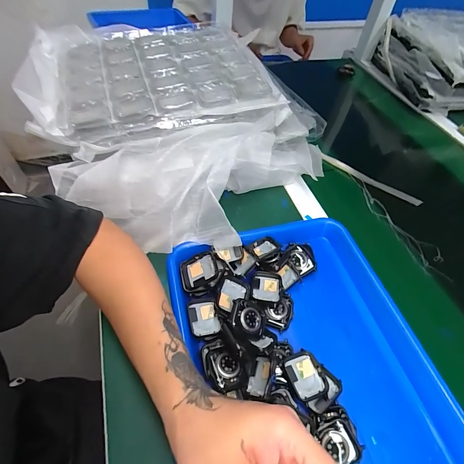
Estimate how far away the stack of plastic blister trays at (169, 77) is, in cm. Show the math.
Edges: (67, 117), (268, 73)
Actual size ~ 32.9 cm
Apparent size = sqrt((268 - 67)**2 + (117 - 73)**2) = 206 px
Focal length ~ 280 px
Depth = focal length * actual size / apparent size = 280 * 32.9 / 206 = 44.7 cm
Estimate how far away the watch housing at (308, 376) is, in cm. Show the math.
Edges: (294, 353), (316, 397)
Actual size ~ 5.1 cm
Apparent size = sqrt((316 - 294)**2 + (397 - 353)**2) = 49 px
Depth = focal length * actual size / apparent size = 280 * 5.1 / 49 = 29.1 cm
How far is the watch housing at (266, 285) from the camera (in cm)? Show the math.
Edges: (266, 272), (266, 302)
Actual size ~ 3.6 cm
Apparent size = 302 - 272 = 30 px
Depth = focal length * actual size / apparent size = 280 * 3.6 / 30 = 33.6 cm
